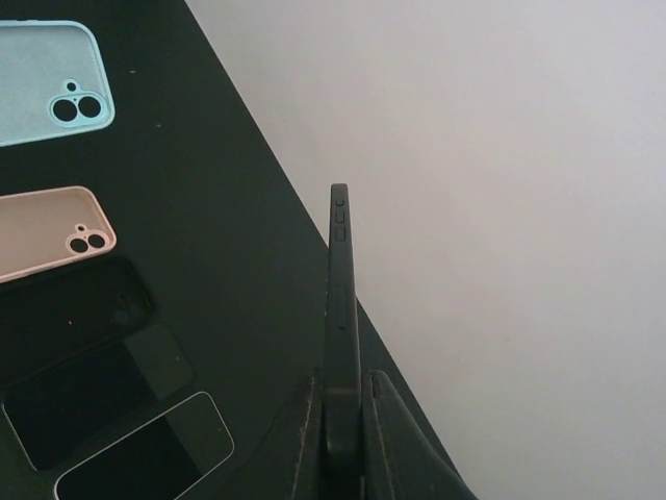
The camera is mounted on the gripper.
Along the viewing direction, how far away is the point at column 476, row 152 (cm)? ~50 centimetres
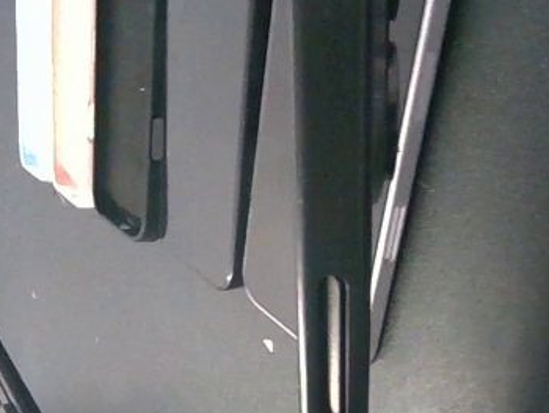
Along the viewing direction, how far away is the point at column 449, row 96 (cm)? ~16 centimetres
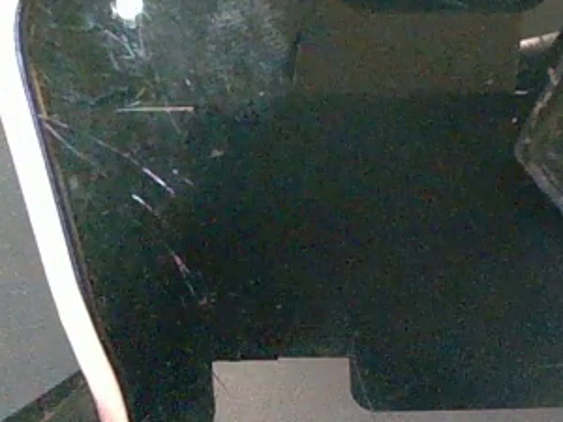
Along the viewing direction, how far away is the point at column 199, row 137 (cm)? ~8 centimetres
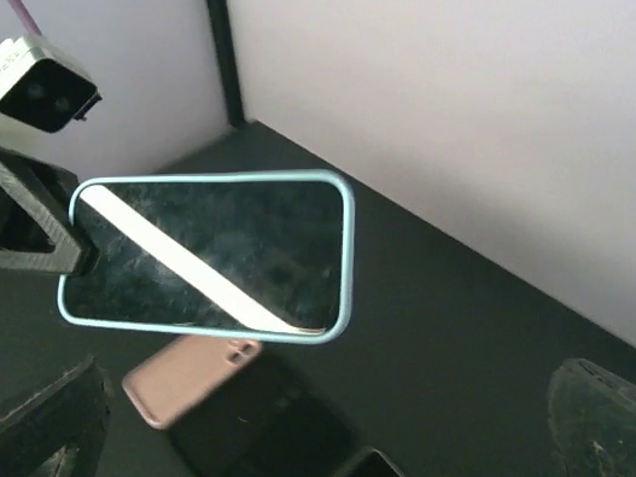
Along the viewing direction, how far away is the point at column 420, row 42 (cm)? ~57 centimetres
